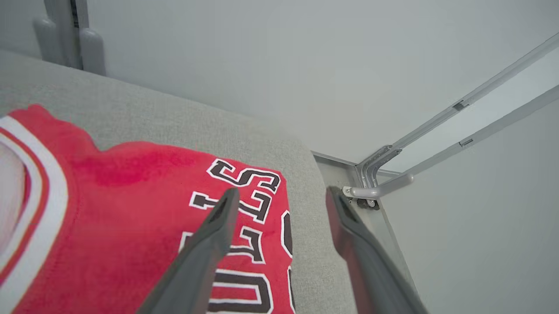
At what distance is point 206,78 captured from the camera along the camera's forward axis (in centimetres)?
53.3

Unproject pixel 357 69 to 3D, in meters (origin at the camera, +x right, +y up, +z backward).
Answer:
(0.201, 0.274, -0.554)

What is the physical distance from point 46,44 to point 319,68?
579 millimetres

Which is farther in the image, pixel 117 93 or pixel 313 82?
pixel 313 82

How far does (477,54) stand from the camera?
548mm

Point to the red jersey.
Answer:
(131,209)

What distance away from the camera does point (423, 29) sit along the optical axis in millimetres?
481

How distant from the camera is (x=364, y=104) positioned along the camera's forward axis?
669 millimetres

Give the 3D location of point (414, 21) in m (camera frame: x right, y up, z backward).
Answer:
(0.299, 0.340, -0.462)

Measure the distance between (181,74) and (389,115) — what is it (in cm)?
64.4

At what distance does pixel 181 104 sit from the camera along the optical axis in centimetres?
26.8

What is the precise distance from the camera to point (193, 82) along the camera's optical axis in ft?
1.77

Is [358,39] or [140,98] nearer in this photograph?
[140,98]

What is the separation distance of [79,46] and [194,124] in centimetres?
40.5

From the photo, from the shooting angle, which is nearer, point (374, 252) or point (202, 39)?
point (374, 252)

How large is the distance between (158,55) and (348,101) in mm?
511

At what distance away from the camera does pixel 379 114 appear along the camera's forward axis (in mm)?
713

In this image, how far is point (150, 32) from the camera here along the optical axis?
42.7cm
